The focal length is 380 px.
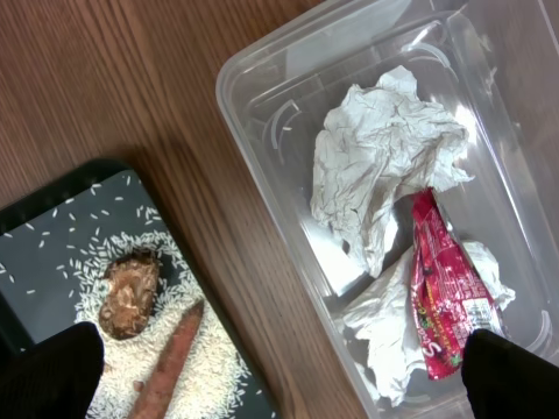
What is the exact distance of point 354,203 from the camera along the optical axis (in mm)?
283

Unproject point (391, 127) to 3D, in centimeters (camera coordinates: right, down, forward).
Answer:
(8.3, -6.0, 27.7)

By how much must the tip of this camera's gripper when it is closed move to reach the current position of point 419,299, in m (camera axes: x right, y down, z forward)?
(0.101, 0.031, 0.177)

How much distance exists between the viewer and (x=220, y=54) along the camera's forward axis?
0.941 ft

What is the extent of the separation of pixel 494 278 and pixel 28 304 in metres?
0.365

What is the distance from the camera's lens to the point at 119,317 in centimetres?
28.6

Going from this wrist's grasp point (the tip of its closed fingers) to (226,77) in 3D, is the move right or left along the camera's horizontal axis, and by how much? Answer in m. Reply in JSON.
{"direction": "left", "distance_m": 0.026}

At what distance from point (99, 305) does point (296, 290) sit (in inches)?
6.28

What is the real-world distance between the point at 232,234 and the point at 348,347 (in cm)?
13.3

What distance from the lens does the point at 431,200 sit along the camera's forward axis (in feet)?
0.851

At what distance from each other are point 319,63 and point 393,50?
2.45 inches

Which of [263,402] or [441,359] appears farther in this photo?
[263,402]

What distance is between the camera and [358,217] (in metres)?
0.284

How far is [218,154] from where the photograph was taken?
0.296m

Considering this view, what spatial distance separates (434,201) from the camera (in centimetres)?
26.0

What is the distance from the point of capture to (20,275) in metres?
0.301

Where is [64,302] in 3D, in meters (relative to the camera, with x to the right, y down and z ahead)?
(-0.173, 0.075, 0.305)

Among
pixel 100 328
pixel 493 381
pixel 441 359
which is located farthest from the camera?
pixel 100 328

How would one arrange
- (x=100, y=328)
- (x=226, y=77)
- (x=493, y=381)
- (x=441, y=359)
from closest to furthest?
(x=493, y=381) → (x=226, y=77) → (x=441, y=359) → (x=100, y=328)

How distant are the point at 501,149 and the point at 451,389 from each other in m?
0.206

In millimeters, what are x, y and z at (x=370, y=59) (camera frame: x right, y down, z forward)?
(69, -113, 284)

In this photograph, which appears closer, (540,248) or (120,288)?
(120,288)

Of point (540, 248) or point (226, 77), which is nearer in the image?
point (226, 77)

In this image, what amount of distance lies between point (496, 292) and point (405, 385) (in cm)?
10.2

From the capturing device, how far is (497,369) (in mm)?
80

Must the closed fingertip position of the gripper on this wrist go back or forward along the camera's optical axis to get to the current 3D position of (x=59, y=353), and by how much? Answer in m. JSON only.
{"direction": "back", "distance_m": 0.017}

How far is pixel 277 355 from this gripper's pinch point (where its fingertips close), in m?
0.241
